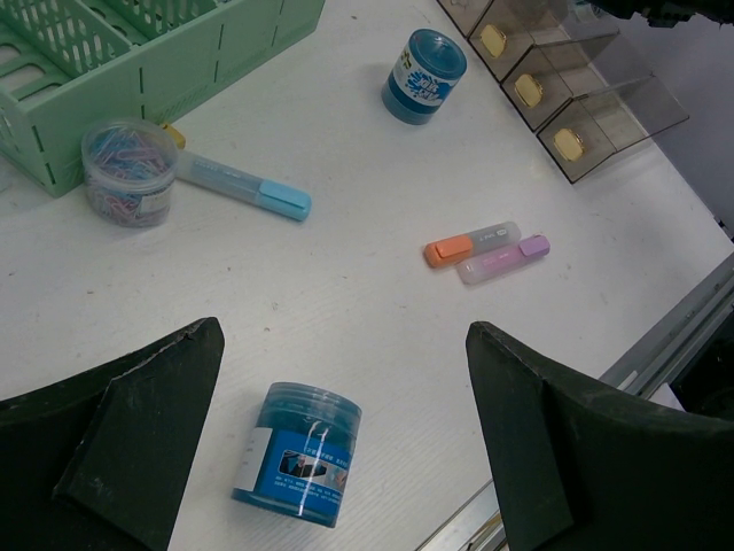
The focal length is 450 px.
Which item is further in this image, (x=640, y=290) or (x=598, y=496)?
(x=640, y=290)

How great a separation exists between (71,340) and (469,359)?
0.262m

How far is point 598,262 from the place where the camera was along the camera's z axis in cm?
51.3

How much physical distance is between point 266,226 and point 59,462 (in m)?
0.312

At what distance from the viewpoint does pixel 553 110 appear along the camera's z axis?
0.535m

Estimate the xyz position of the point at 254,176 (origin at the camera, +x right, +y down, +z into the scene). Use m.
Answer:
(-0.086, -0.085, 0.371)

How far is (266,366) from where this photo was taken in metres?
0.327

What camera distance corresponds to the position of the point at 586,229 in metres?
0.529

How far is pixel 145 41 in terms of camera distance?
39.1 cm

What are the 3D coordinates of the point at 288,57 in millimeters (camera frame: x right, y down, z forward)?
(-72, -227, 457)

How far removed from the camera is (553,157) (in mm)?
558

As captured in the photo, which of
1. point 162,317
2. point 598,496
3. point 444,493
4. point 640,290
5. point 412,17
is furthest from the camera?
point 412,17

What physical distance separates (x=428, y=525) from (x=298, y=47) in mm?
460

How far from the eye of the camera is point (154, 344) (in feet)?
0.380

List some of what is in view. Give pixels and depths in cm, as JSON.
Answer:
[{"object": "blue jar", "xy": [296, 454], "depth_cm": 25.3}]

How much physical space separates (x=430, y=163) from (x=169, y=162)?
0.875 feet

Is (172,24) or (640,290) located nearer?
(172,24)

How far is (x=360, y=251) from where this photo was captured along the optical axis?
1.304 ft
